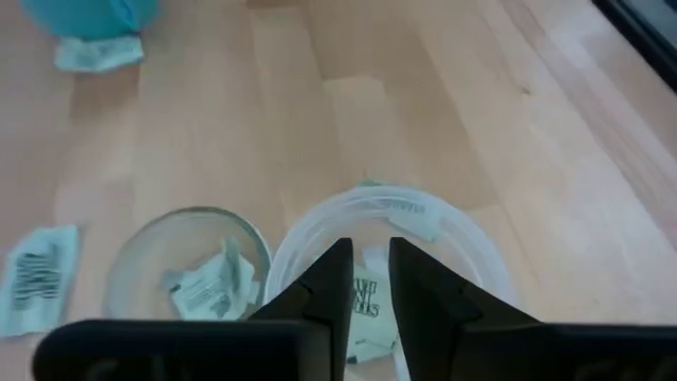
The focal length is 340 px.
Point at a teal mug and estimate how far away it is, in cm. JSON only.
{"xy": [80, 19], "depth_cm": 25.8}
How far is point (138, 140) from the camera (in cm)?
23.9
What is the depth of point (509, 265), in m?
0.203
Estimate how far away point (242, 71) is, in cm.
27.1
